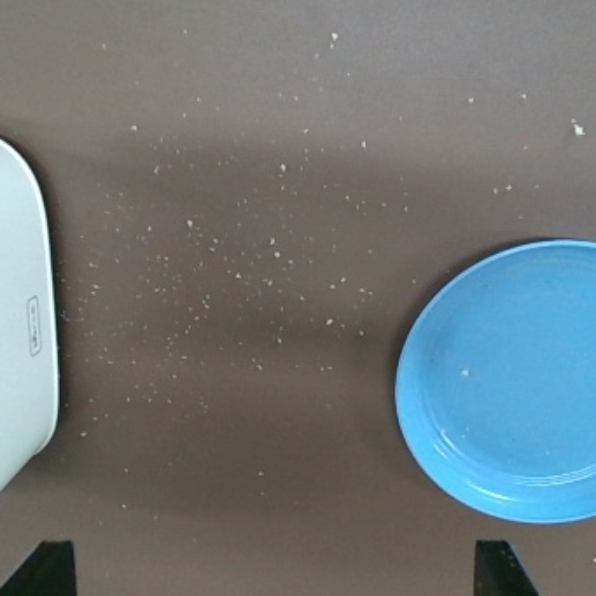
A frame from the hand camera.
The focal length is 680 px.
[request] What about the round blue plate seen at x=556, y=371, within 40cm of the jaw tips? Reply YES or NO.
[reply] YES.
